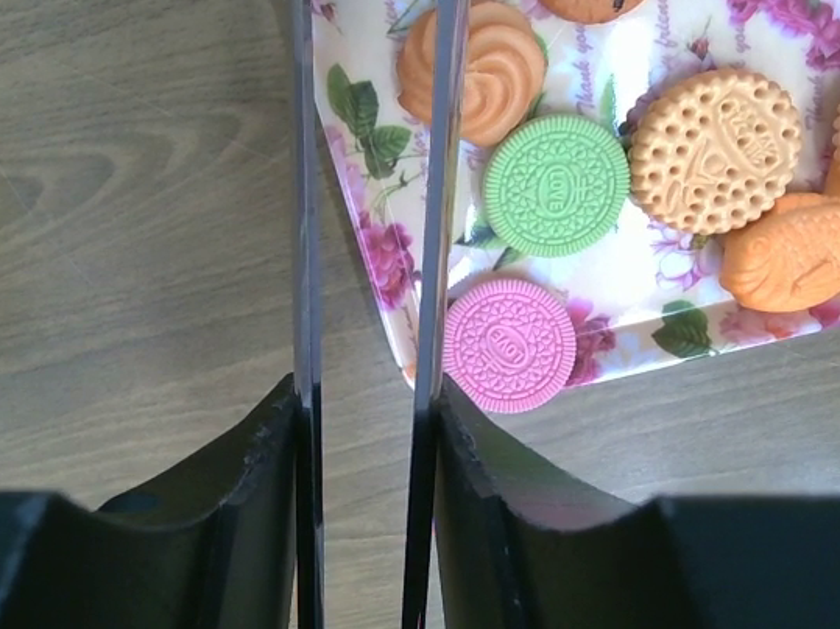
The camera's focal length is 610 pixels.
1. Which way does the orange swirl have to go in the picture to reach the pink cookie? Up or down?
down
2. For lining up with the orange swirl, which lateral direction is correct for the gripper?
right
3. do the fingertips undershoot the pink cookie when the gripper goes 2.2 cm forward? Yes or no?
yes
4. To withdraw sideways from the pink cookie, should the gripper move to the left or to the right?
left
